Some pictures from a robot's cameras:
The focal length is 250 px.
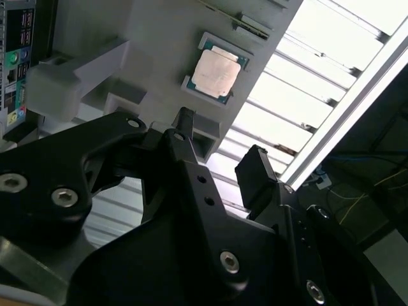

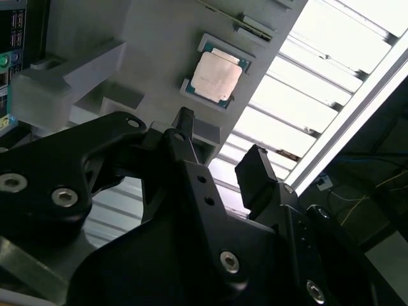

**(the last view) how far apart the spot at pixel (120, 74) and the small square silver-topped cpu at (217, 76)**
The Euclidean distance from the spot at pixel (120, 74) to the small square silver-topped cpu at (217, 76) measures 4.1 inches.

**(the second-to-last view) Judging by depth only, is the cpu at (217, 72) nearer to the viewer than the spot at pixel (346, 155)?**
Yes.

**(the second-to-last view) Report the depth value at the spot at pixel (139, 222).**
Measured from the camera, the spot at pixel (139, 222) is 16.4 inches away.

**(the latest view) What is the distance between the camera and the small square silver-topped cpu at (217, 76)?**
The scene depth at the small square silver-topped cpu at (217, 76) is 9.9 inches.

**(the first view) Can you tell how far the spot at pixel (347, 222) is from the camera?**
From the look of it, the spot at pixel (347, 222) is 60.3 inches from the camera.

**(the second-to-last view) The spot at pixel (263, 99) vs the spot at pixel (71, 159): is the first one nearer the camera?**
No.

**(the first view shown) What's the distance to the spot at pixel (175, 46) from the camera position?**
The z-distance from the camera to the spot at pixel (175, 46) is 10.4 inches.

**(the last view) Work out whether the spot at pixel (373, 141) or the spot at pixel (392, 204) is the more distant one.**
Of the two, the spot at pixel (373, 141) and the spot at pixel (392, 204), the farther is the spot at pixel (392, 204).

